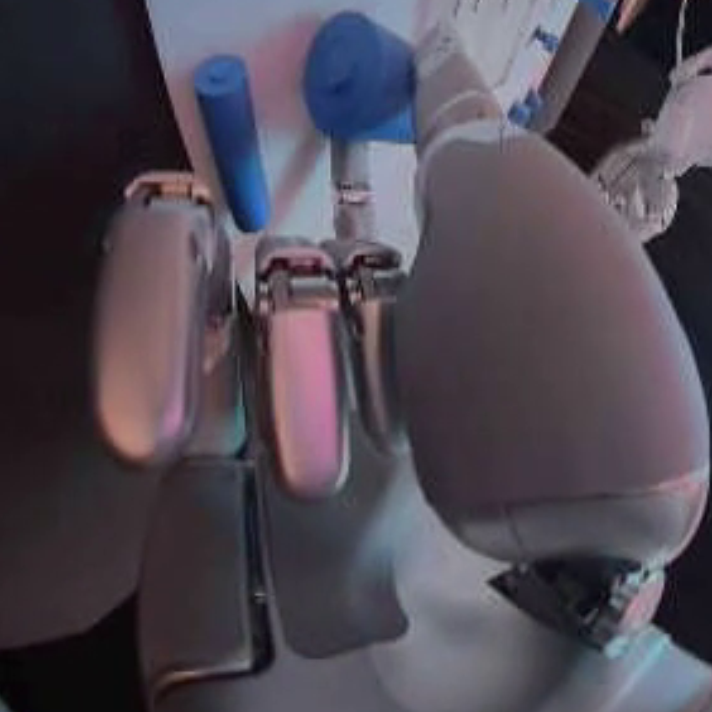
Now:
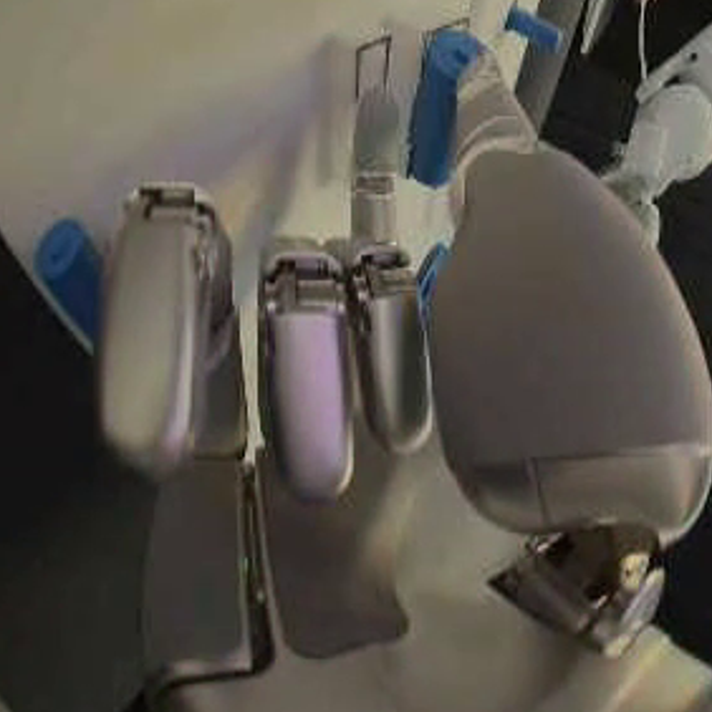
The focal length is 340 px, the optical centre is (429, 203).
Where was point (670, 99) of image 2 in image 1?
[701, 88]
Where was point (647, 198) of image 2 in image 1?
[669, 174]
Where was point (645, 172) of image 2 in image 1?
[669, 151]
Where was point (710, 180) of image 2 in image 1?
out of view
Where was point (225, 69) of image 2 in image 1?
out of view
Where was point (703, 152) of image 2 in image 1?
out of view
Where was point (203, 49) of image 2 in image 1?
out of view
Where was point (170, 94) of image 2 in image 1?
out of view
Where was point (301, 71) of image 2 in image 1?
out of view
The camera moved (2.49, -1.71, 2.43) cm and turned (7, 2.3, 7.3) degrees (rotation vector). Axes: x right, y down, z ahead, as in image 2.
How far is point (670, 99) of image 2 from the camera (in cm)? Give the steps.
Match in image 1: (701, 88)
Lens distortion: too large to triangulate
Estimated depth ≈ 31.3 cm
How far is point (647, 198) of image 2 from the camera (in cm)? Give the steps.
Match in image 1: (669, 174)
Lens distortion: too large to triangulate
Estimated depth ≈ 33.9 cm
